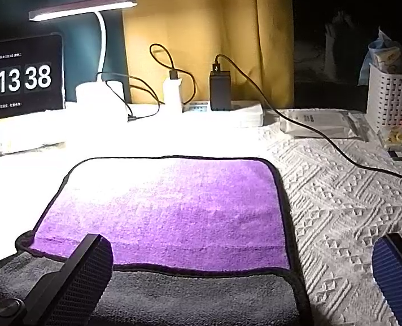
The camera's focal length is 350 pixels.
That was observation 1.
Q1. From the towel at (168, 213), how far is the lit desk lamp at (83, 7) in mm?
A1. The real-world distance between the towel at (168, 213) and the lit desk lamp at (83, 7) is approximately 290 mm.

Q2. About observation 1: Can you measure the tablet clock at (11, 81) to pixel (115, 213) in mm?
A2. The direct distance between the tablet clock at (11, 81) and pixel (115, 213) works out to 427 mm.

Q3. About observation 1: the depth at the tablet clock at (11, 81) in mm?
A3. The tablet clock at (11, 81) has a depth from the camera of 632 mm.

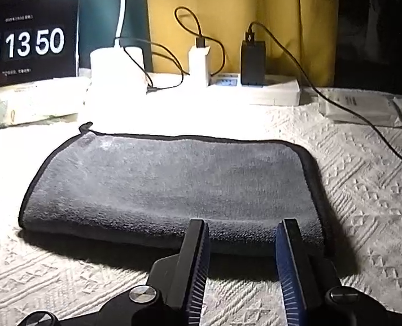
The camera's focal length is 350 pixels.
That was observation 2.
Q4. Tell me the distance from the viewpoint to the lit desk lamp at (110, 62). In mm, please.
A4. From where the picture was taken, the lit desk lamp at (110, 62) is about 554 mm away.

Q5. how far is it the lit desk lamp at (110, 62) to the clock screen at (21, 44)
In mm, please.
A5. The clock screen at (21, 44) lies at a distance from the lit desk lamp at (110, 62) of about 198 mm.

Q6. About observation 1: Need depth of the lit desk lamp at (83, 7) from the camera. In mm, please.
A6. The lit desk lamp at (83, 7) appears at a camera distance of 414 mm.

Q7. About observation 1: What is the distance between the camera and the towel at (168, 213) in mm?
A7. The camera sees the towel at (168, 213) at a depth of 409 mm.

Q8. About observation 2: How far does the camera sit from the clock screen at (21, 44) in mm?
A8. The clock screen at (21, 44) lies at roughly 568 mm from the camera.

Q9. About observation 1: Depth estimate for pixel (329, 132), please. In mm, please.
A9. The image puts pixel (329, 132) at a depth of 560 mm.

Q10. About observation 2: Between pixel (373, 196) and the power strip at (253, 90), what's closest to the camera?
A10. Comparing how far pixel (373, 196) and the power strip at (253, 90) are from the camera, the nearer is pixel (373, 196).

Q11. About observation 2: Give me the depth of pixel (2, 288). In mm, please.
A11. Relative to the camera, pixel (2, 288) sits at a depth of 263 mm.

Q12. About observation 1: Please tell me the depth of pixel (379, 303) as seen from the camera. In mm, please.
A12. From where the picture was taken, pixel (379, 303) is about 269 mm away.

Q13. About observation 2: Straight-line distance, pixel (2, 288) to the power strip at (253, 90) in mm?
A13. Measured in 3D, the distance from pixel (2, 288) to the power strip at (253, 90) is 443 mm.

